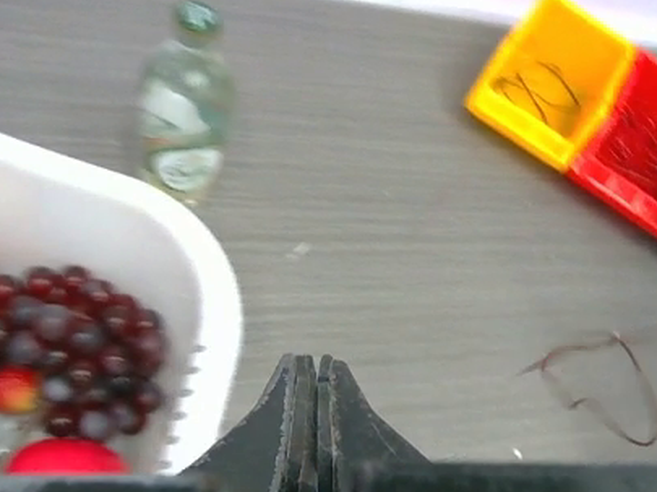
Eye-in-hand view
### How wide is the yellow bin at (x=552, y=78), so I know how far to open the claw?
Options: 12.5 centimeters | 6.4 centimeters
12.5 centimeters

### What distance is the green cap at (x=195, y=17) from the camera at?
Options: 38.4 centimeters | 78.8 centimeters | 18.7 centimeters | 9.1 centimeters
38.4 centimeters

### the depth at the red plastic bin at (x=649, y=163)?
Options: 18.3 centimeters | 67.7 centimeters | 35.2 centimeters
67.7 centimeters

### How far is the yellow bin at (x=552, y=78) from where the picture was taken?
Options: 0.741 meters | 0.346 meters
0.741 meters

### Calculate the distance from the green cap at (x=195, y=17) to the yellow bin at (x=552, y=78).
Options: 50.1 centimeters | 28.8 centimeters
50.1 centimeters

